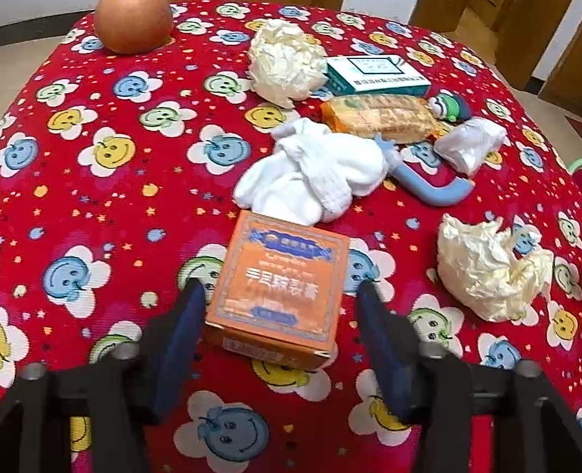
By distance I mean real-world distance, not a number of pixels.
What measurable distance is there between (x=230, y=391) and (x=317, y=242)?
0.242ft

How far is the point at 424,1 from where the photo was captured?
1211 millimetres

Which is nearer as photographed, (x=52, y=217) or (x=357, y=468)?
(x=357, y=468)

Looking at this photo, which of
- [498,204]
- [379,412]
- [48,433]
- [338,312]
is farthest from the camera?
[498,204]

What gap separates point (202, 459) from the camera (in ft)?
0.371

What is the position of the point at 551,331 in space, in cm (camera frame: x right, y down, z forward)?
(17.4, 6.9, 16.9)

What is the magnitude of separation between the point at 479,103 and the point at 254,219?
0.308 meters

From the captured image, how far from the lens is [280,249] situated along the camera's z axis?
12.2cm

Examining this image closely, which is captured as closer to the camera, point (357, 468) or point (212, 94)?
point (357, 468)

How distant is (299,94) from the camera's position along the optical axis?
21.7 cm

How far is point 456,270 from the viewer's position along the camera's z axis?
0.491 feet

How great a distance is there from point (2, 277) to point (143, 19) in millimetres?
230

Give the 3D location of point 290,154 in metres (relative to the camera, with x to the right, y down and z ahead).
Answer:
(0.000, -0.041, 0.166)

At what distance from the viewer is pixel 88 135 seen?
18.6cm

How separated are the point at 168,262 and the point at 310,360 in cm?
8.5

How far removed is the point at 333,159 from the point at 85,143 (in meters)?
0.158

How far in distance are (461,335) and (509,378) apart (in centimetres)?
9.9

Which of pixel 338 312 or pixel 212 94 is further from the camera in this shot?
pixel 212 94

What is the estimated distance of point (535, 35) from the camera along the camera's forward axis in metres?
1.349

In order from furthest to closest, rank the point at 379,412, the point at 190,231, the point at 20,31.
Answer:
the point at 20,31 → the point at 190,231 → the point at 379,412

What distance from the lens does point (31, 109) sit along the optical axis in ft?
0.620

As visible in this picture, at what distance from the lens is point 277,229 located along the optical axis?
12.6cm

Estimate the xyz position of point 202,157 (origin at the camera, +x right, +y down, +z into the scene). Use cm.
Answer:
(-5.4, -4.8, 19.5)
